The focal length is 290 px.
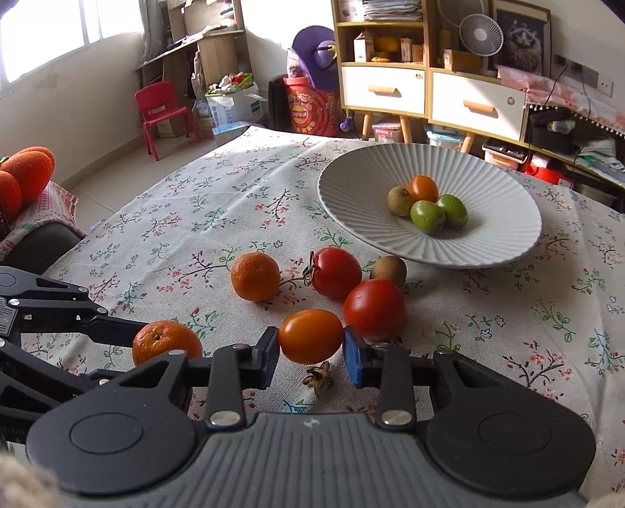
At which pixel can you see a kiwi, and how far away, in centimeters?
[387, 269], 19.3 centimeters

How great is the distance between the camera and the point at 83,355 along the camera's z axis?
0.184 m

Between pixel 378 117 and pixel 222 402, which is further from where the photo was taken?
pixel 378 117

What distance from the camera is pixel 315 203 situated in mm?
303

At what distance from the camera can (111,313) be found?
219mm

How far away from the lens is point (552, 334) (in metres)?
0.148

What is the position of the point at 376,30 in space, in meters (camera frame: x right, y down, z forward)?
(0.282, -0.994, 0.905)

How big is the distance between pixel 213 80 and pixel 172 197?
1.529 m

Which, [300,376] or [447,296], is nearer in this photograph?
[300,376]

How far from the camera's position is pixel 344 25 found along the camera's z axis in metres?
0.861

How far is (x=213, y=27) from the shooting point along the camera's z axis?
3.945 feet

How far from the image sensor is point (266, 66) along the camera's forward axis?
1.447 meters

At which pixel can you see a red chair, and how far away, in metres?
(156, 113), 1.615 metres

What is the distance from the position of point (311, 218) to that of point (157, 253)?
167mm

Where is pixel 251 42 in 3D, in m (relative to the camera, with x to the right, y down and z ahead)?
(-0.360, -1.370, 1.376)

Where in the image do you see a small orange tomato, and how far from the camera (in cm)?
[311,335], 13.6 cm

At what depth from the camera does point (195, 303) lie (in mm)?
221

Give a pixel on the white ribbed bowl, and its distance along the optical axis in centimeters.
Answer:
(488, 234), 21.3 centimeters

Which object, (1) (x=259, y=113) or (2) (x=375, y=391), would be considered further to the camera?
(1) (x=259, y=113)

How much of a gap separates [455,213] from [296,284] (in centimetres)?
14.9

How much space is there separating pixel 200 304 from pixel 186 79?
195.2 centimetres
